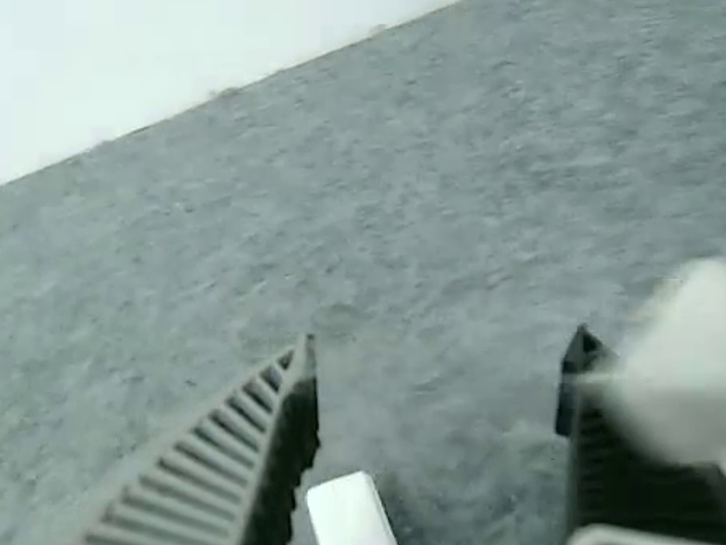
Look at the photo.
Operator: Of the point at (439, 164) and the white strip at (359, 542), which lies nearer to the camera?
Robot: white strip at (359, 542)
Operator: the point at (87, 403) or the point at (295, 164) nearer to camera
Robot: point at (87, 403)
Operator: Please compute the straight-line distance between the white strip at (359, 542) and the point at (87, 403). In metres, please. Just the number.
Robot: 0.147
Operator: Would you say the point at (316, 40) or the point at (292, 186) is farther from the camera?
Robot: point at (316, 40)
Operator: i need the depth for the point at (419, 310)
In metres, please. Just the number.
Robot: 0.304
